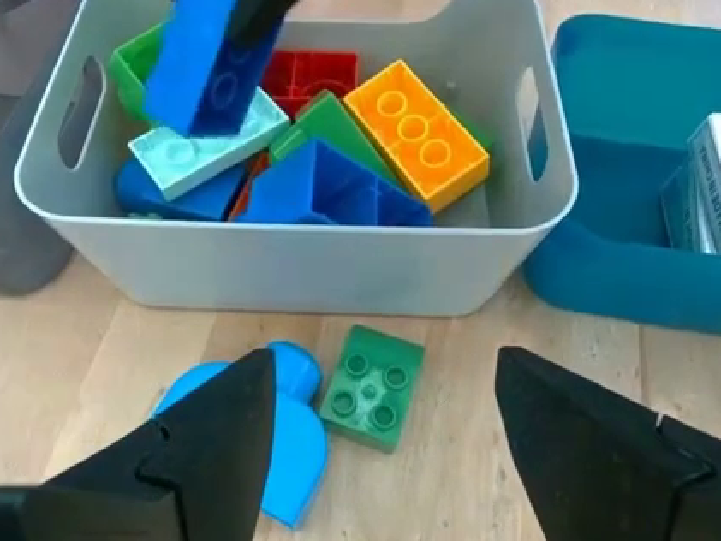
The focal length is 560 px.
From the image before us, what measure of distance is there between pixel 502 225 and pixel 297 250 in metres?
0.106

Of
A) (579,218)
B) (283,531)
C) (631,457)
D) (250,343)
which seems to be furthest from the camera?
(579,218)

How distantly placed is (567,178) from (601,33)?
11.2cm

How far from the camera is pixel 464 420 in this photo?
9.11 inches

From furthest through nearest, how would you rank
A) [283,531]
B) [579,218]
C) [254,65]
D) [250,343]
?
[579,218]
[250,343]
[283,531]
[254,65]

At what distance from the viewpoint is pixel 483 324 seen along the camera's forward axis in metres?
0.252

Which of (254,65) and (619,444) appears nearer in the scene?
(619,444)

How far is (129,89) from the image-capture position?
0.765 ft

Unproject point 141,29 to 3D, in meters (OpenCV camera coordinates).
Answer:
(-0.102, -0.112, 0.251)

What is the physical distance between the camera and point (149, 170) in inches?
8.97

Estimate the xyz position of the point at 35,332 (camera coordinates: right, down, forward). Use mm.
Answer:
(-147, 28, 242)

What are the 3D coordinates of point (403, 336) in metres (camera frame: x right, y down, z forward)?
(0.019, 0.029, 0.248)

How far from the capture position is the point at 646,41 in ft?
0.852

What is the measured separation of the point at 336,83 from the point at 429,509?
0.645ft

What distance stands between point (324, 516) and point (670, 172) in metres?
0.244

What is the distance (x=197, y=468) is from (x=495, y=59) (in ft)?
0.775

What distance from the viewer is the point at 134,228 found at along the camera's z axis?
18.1 cm

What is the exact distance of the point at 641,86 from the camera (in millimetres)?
279

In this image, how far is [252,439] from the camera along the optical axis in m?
0.085

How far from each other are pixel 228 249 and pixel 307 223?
1.15 inches

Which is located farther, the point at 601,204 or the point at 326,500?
the point at 601,204

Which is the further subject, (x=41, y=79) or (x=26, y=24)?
(x=26, y=24)

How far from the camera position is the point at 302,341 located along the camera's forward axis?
24.5 cm
